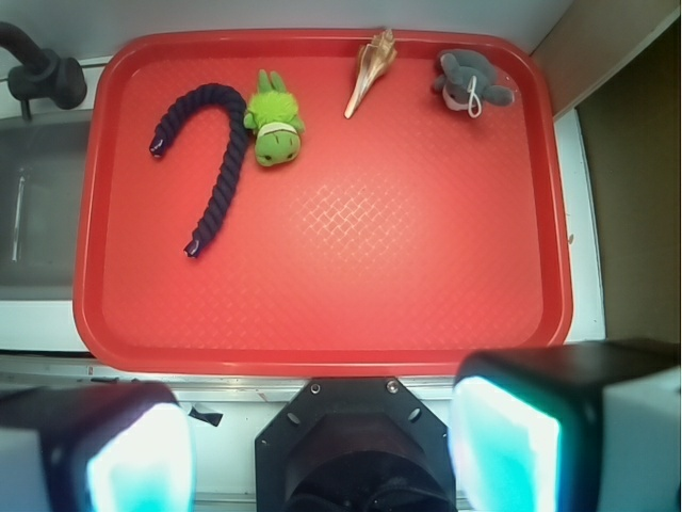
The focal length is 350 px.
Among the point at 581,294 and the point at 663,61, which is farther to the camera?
the point at 581,294

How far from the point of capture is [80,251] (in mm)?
283

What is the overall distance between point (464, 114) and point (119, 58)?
324 millimetres

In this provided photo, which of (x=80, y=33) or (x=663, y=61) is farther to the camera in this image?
(x=80, y=33)

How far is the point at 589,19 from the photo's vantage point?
242mm

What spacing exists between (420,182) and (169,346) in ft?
0.842

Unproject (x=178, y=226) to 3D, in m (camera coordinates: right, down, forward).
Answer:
(-0.125, -0.030, 0.301)

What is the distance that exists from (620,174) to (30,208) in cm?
52.8

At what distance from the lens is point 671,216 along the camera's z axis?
9.32 inches

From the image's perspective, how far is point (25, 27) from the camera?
0.281 m

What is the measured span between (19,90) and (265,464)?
38.4 centimetres

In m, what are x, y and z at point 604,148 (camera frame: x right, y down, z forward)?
(0.255, -0.102, 0.298)

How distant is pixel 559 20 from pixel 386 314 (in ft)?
0.963

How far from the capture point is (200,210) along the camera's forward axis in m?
0.303

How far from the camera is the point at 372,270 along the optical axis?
30.1 centimetres

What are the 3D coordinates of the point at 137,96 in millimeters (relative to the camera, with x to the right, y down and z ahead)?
(-173, -153, 316)

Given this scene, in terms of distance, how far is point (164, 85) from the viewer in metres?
0.317

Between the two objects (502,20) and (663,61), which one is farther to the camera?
(502,20)

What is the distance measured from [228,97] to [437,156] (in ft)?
0.635

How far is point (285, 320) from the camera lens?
0.294 metres

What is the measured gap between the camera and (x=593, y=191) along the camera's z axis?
1.042ft
